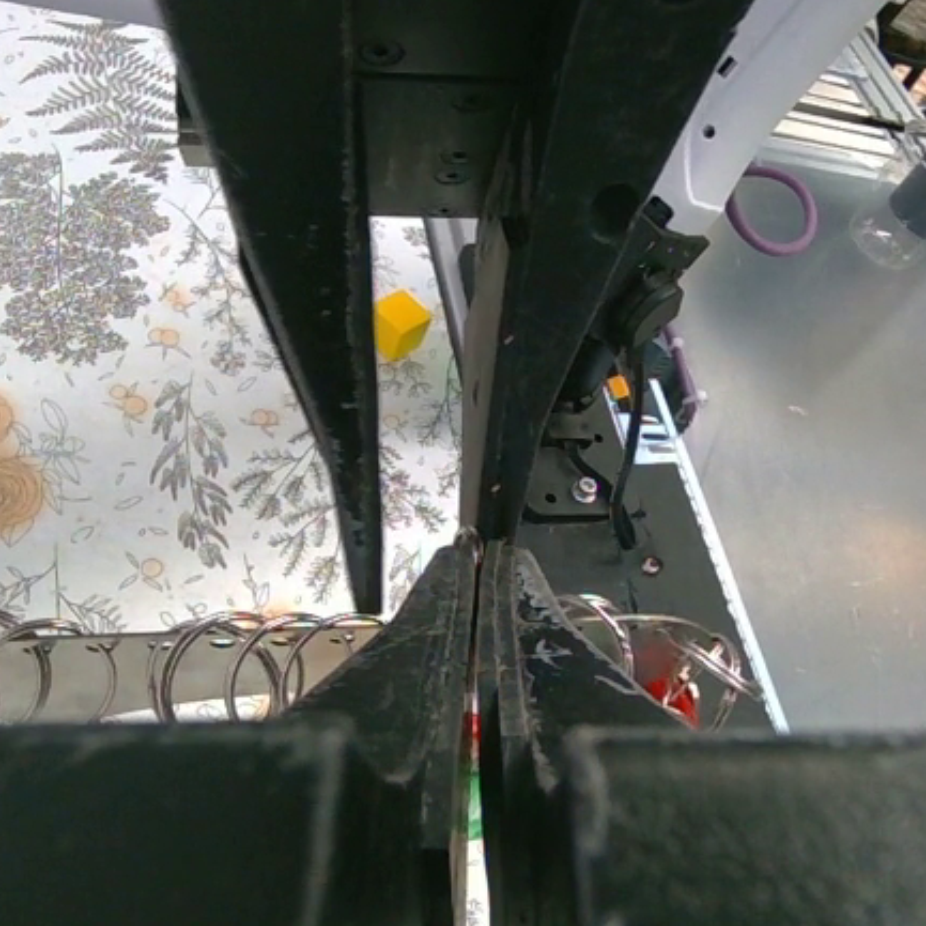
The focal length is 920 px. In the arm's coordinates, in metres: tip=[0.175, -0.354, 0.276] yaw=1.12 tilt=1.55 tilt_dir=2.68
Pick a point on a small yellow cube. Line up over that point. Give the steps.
Small yellow cube: at (400, 315)
Going straight down, the gripper lands at: (280, 916)
Error right in the image: about 0.017 m
Error up in the image: about 0.299 m
Image right, in the arm's axes = (cos(yaw), sin(yaw)) = (cos(1.12), sin(1.12)) = (0.436, 0.900)
Image up, in the arm's axes = (-sin(yaw), cos(yaw)) = (-0.900, 0.436)
Move = error right * image right + error up * image up = 0.017 * (0.436, 0.900) + 0.299 * (-0.900, 0.436) = (-0.262, 0.146) m
New position = tip + move = (0.175, -0.354) + (-0.262, 0.146) = (-0.087, -0.208) m
Length of the move = sqrt((-0.262)^2 + 0.146^2) = 0.300 m
Lined up already (within 0.02 m)? 0.300 >= 0.02, so no
